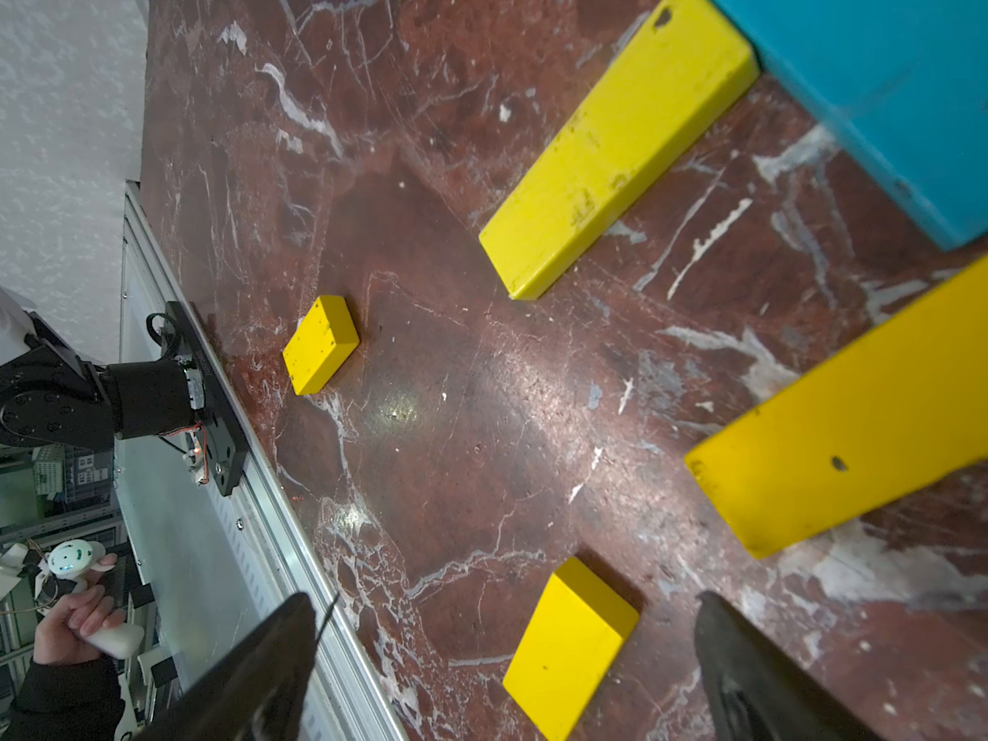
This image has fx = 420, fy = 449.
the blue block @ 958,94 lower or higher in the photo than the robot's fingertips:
Higher.
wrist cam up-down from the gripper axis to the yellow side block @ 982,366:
Up by 5.3 cm.
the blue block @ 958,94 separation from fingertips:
13.4 cm.
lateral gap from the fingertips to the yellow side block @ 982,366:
Right by 9.4 cm.
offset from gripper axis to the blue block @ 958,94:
Right by 8.7 cm; up by 9.7 cm.
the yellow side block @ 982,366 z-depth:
8.2 cm.
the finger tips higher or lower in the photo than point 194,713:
Higher.
